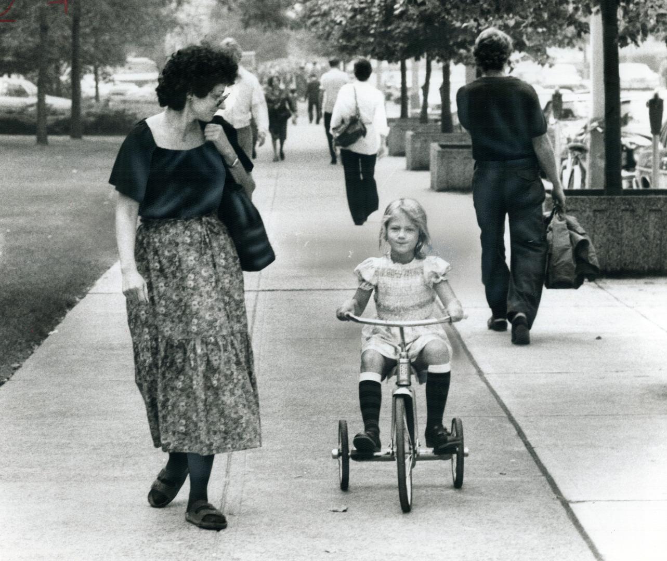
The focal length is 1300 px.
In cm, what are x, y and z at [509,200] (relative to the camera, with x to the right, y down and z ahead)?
(105, -48, 780)

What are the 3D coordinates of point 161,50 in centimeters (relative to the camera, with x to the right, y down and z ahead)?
(-802, -1075, 6075)

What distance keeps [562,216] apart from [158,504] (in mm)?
3748

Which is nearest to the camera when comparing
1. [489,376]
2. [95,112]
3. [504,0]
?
[489,376]

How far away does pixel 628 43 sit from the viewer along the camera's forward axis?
37.9 ft

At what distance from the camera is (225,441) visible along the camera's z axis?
4570mm

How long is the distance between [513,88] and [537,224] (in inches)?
33.2

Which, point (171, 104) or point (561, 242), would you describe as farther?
point (561, 242)

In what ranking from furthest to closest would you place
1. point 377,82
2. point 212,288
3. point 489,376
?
point 377,82, point 489,376, point 212,288

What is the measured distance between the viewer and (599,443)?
5656 millimetres

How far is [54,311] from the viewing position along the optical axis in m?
9.09

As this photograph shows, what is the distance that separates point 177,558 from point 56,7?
86.8 ft

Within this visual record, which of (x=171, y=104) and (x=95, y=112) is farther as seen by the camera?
(x=95, y=112)

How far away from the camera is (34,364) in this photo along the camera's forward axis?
733cm

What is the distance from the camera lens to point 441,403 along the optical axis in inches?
195

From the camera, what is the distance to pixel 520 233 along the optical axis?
309 inches

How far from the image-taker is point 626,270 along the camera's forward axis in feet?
33.4

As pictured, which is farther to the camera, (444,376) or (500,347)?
(500,347)

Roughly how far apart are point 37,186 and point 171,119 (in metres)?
15.5

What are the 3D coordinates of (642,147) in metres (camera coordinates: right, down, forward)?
(4.20, -1.80, 17.70)

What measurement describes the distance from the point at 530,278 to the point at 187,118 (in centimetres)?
370

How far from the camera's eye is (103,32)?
34750 millimetres

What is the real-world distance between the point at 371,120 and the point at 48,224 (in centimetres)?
439
